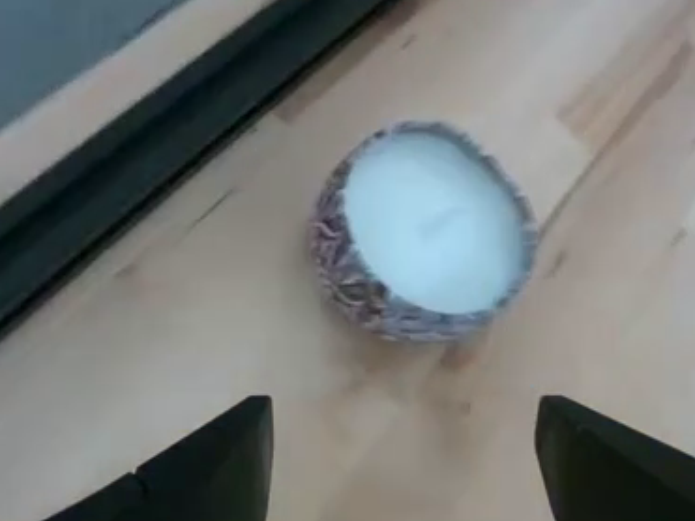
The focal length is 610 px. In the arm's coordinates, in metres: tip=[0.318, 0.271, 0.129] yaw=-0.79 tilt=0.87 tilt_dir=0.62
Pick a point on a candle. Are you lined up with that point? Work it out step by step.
Candle: pixel (422, 238)
Where the gripper would land, going straight down: (342, 511)
Error right in the image: about 0.014 m
Error up in the image: about 0.064 m
Image right, in the arm's axes = (cos(yaw), sin(yaw)) = (cos(-0.79), sin(-0.79)) = (0.704, -0.710)
Image up, in the arm's axes = (-sin(yaw), cos(yaw)) = (0.710, 0.704)
Move = error right * image right + error up * image up = 0.014 * (0.704, -0.710) + 0.064 * (0.710, 0.704) = (0.055, 0.035) m
Target = tip + move = (0.318, 0.271) + (0.055, 0.035) = (0.373, 0.306) m
Distance to move = sqrt(0.055^2 + 0.035^2) = 0.065 m
Lined up (within 0.02 m)? 0.065 >= 0.02, so no
